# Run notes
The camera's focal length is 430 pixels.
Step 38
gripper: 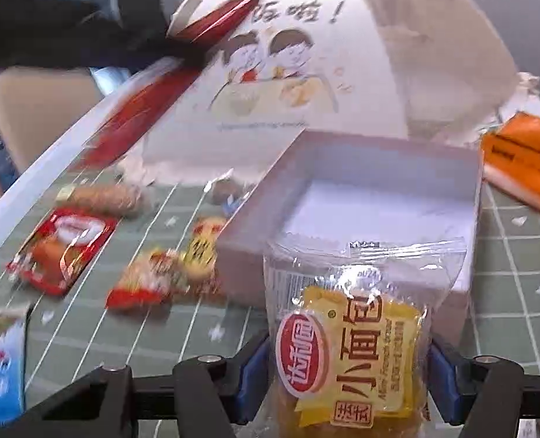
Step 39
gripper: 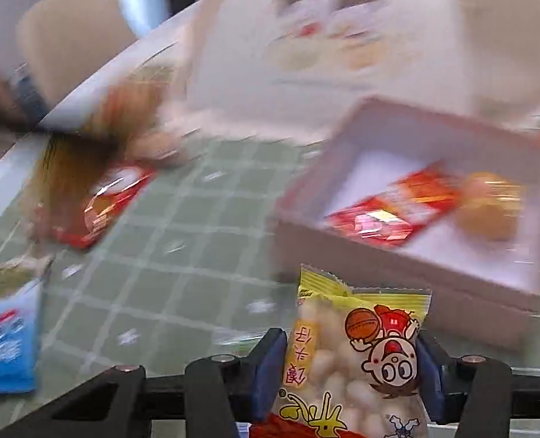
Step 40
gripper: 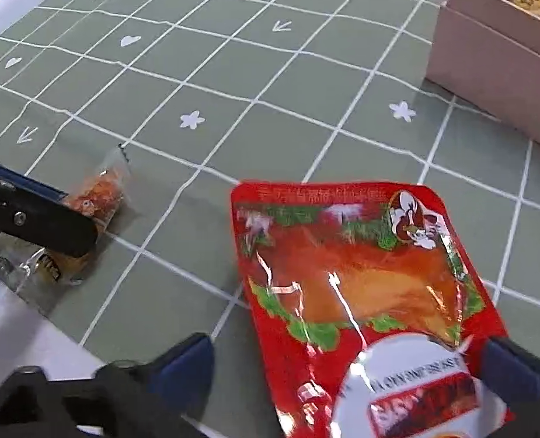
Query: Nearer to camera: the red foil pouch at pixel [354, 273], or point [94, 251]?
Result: the red foil pouch at pixel [354, 273]
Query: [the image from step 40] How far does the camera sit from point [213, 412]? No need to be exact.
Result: 15 centimetres
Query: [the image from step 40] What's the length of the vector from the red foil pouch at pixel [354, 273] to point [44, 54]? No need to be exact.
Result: 30 centimetres
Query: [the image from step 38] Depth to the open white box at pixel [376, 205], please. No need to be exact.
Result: 46 centimetres
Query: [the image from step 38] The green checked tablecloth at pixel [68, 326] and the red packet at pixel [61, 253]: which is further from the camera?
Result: the red packet
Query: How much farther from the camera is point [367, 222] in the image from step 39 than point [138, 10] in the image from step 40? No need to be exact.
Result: 7 centimetres
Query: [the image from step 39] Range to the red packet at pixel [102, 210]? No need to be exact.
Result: 44 centimetres
